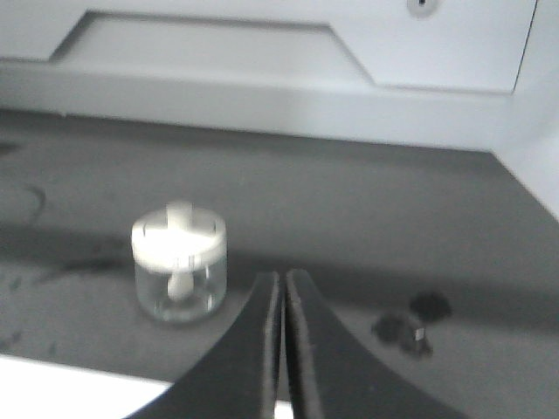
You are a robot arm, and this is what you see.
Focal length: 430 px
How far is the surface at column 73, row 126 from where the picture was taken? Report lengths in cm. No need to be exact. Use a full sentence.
The surface at column 73, row 126 has a depth from the camera of 97 cm.

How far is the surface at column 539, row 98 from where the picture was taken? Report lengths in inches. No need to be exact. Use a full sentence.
Seen from the camera, the surface at column 539, row 98 lies at a depth of 30 in.

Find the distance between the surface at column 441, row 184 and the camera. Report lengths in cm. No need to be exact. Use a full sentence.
The surface at column 441, row 184 sits 75 cm from the camera.

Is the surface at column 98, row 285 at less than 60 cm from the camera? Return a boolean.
True

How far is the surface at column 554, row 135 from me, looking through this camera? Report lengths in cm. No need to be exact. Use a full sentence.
The distance from the camera to the surface at column 554, row 135 is 70 cm.

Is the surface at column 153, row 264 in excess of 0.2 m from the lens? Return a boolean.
True

